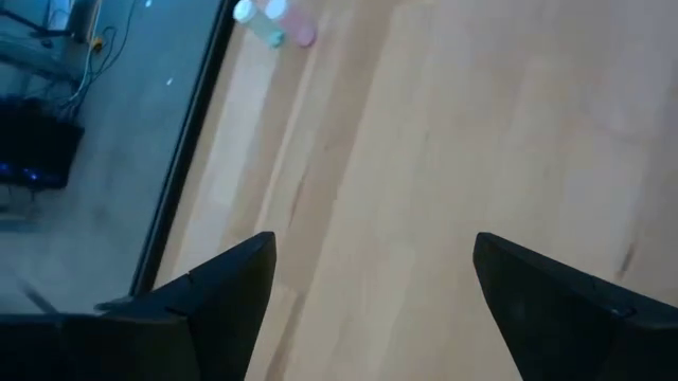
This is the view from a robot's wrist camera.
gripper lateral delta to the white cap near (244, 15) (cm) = 12 left
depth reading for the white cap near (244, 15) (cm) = 38
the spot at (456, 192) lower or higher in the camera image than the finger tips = higher
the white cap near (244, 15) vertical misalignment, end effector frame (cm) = 11 up
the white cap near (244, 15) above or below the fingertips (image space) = above
